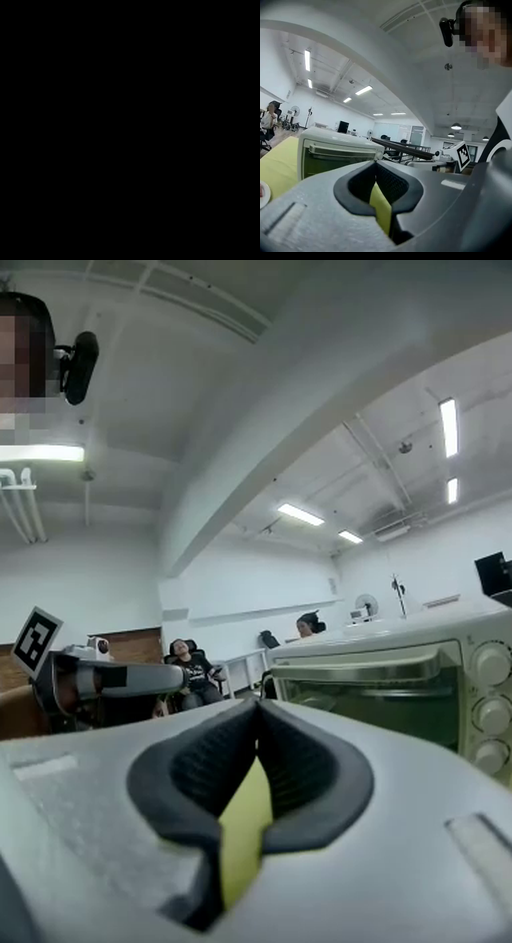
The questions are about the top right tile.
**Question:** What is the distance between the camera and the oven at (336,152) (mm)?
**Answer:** 239

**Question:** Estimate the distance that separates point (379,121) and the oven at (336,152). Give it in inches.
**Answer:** 230.0

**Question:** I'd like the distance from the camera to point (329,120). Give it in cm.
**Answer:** 453.6

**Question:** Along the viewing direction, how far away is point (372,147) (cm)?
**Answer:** 38.3

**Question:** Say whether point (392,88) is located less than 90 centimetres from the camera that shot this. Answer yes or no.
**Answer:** No

